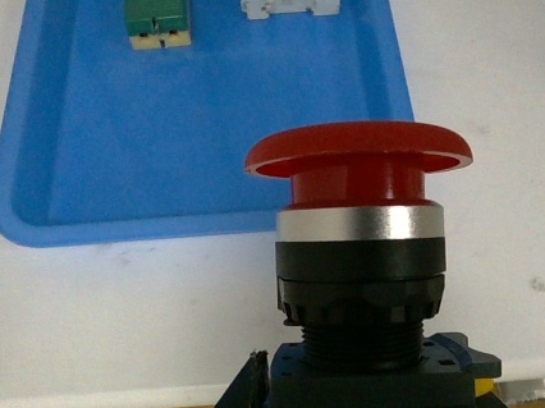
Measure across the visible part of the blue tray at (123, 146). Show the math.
Physical size ≈ 26.1 cm
Opposite edges: (9, 92), (407, 92)
Size in pixels = 407 - 9 = 398 px
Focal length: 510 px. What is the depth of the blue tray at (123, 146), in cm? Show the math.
Distance = focal length * physical size / size in pixels = 510 * 26.1 / 398 = 33.4 cm
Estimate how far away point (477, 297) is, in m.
0.31
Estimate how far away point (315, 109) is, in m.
0.37
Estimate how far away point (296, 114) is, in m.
0.36
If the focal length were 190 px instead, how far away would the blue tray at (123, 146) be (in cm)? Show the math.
Distance = focal length * physical size / size in pixels = 190 * 26.1 / 398 = 12.5 cm
